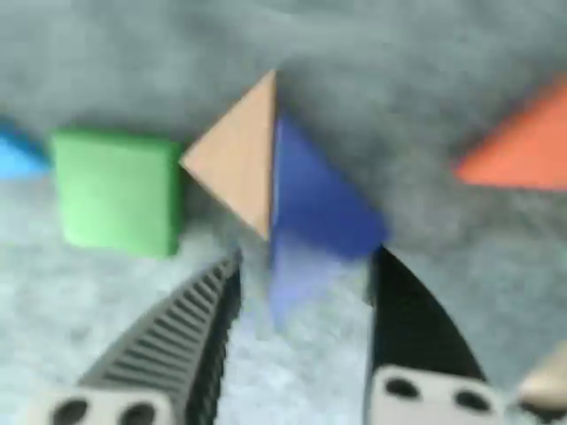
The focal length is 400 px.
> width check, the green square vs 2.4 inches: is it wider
No.
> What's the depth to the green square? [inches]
About 4.4 inches.
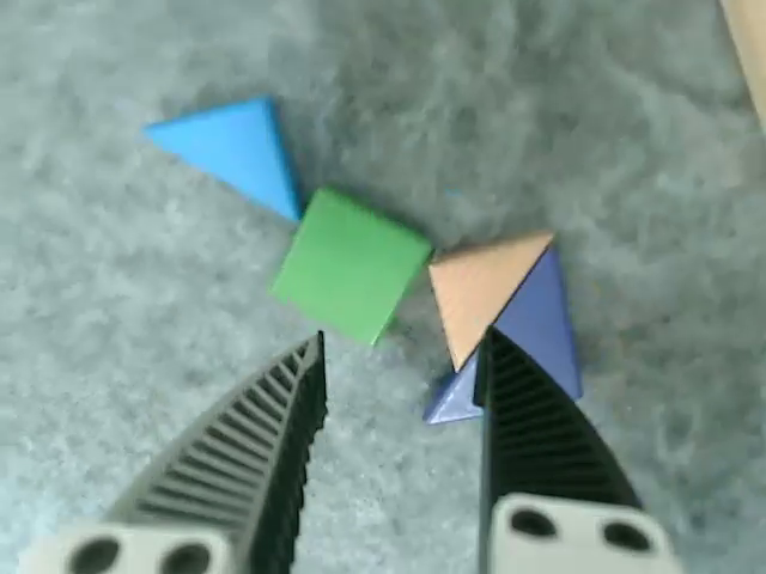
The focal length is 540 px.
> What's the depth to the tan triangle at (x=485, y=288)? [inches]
About 5.7 inches.
